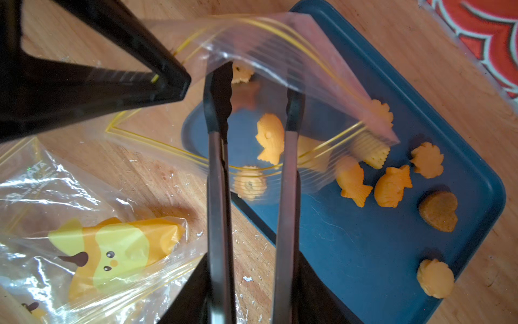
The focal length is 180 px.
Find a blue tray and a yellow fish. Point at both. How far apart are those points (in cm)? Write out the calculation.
Blue tray: at (364, 247), depth ≈ 23.8 cm
Yellow fish: at (391, 185), depth ≈ 22.5 cm
Offset in the image plane ≈ 8.3 cm
Depth offset = 23.8 − 22.5 = 1.3 cm
Total distance = √(offset in the image plane² + depth offset²) = √(8.3² + 1.3²) = 8.4 cm
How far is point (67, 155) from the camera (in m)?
0.225
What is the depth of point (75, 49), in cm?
23.5
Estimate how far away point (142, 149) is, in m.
0.232
